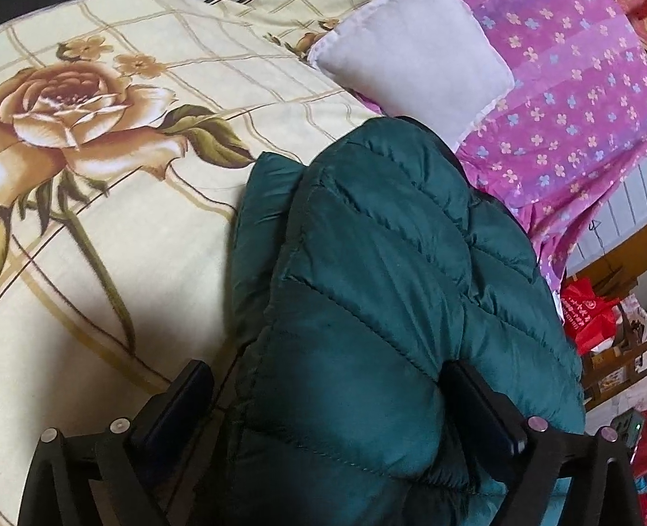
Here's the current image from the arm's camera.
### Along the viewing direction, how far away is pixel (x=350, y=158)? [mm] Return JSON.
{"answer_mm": 123}

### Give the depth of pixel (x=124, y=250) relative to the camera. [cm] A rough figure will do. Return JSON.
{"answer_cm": 11}

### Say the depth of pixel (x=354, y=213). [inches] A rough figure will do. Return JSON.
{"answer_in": 4}

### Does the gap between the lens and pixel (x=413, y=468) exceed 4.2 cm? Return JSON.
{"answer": true}

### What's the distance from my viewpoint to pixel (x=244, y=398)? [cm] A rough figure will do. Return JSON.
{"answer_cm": 7}

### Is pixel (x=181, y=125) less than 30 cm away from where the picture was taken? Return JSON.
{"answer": true}

